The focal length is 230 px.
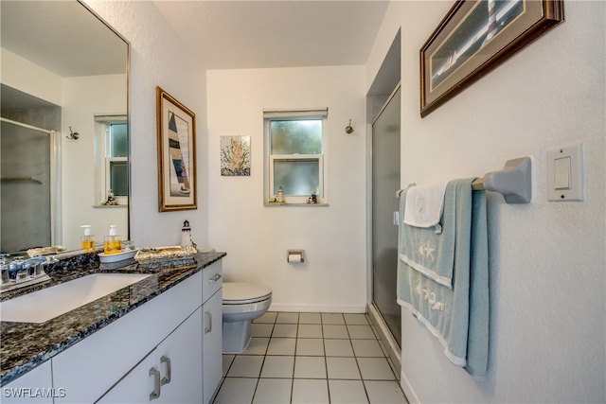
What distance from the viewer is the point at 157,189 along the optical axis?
155cm

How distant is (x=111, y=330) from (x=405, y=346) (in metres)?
1.39

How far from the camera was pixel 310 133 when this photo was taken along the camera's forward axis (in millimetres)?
2340

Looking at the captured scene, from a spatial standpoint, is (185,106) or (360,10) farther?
(185,106)

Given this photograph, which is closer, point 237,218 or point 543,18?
point 543,18

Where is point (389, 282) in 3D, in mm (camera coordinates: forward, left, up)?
(1684, -648, -602)

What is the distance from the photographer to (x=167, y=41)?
5.46 feet

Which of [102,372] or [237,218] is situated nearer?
[102,372]

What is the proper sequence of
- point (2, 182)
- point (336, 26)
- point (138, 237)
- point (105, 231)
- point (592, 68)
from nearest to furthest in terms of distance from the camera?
point (592, 68), point (2, 182), point (105, 231), point (138, 237), point (336, 26)

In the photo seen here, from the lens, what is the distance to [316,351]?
5.52 ft

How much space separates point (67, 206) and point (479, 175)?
5.44ft

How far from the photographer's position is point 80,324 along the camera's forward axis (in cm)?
55

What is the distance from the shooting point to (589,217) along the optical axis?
17.4 inches

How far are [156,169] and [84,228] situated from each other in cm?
57

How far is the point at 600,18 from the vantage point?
43cm

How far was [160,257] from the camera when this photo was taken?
1125 millimetres

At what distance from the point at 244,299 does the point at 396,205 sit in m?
1.26

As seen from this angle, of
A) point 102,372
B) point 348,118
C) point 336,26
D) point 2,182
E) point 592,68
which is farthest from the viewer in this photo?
point 348,118

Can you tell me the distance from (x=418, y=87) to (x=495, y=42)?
51 centimetres

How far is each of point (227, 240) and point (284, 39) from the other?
1890 mm

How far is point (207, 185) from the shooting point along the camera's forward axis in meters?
2.30

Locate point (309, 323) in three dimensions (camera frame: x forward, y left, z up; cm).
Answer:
(207, -6, -111)

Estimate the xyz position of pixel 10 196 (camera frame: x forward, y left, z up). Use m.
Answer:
(0.82, 1.06, 0.02)
